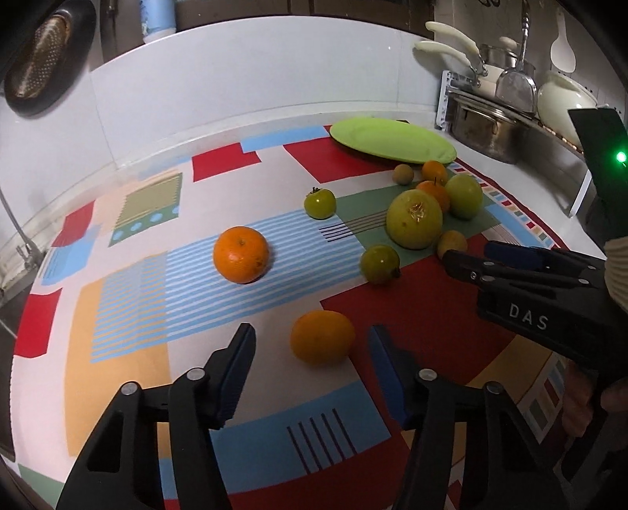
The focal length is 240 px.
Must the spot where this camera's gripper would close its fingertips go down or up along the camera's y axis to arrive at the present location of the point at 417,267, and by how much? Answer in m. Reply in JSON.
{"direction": "up", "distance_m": 0.034}

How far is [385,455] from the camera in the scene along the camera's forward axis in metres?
0.095

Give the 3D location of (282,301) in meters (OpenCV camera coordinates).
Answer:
(-0.020, 0.025, 0.167)

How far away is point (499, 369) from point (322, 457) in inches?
5.06

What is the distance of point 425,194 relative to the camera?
17.1 cm

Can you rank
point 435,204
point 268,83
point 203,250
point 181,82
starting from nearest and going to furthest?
point 435,204 → point 203,250 → point 181,82 → point 268,83

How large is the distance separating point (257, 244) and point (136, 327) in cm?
12.0

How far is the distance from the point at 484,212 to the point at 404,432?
264 millimetres

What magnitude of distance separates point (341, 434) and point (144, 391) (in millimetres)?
98

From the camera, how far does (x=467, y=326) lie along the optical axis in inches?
5.62

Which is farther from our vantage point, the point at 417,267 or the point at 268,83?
the point at 268,83

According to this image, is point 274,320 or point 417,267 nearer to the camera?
point 274,320

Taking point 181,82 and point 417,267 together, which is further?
point 181,82

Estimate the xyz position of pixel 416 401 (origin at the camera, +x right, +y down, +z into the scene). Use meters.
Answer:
(0.034, 0.044, 0.064)

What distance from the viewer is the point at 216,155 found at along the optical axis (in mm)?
346

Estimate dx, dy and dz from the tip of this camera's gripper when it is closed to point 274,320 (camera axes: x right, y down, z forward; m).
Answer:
(-0.024, 0.001, 0.026)

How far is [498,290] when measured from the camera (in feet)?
0.267

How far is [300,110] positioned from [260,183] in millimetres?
218

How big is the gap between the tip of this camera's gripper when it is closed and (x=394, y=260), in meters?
0.074

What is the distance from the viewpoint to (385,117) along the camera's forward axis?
0.437 meters

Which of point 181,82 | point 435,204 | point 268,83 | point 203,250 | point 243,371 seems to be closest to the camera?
point 243,371

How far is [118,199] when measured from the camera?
299 millimetres

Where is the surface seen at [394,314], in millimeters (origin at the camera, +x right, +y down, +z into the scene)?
(56, 33, 155)

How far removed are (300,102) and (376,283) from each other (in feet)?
1.266

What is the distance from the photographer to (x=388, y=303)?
161 mm

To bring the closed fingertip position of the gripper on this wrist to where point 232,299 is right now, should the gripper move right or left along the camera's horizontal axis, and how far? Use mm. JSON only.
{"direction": "left", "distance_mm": 58}

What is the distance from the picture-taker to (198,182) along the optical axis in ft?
0.987
